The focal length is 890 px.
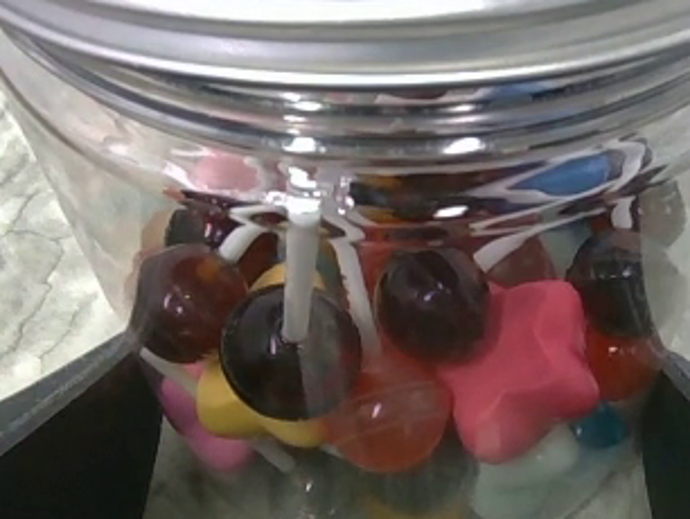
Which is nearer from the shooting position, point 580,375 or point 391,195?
point 391,195

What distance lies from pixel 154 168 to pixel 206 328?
2.7 centimetres

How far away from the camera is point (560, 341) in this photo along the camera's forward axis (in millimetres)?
92

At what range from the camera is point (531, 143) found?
6.2cm

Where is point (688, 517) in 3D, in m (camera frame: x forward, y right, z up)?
(0.117, 0.047, -0.036)

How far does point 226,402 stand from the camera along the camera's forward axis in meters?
0.10

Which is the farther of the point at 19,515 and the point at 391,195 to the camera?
the point at 19,515

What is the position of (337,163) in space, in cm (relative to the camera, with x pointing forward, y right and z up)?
(6.3, 0.0, 0.7)

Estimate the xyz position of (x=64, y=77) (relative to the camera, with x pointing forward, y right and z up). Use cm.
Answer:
(6.5, -2.0, 1.3)

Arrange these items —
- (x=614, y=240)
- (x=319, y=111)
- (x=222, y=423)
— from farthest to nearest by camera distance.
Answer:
(x=222, y=423)
(x=614, y=240)
(x=319, y=111)

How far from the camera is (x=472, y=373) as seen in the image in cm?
9.1

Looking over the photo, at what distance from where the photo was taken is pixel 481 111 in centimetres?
5.8

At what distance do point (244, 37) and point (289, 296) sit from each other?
0.103 feet

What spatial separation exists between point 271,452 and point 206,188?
0.04 meters

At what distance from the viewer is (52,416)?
0.11 m

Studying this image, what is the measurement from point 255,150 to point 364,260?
17mm

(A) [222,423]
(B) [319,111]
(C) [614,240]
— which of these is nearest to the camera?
(B) [319,111]

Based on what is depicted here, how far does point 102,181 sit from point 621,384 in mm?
68

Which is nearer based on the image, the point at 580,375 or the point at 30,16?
the point at 30,16

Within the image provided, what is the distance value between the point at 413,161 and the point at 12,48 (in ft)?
0.10

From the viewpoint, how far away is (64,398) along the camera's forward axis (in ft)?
0.38

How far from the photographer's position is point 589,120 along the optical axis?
0.06 metres

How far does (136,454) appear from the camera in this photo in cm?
13.6
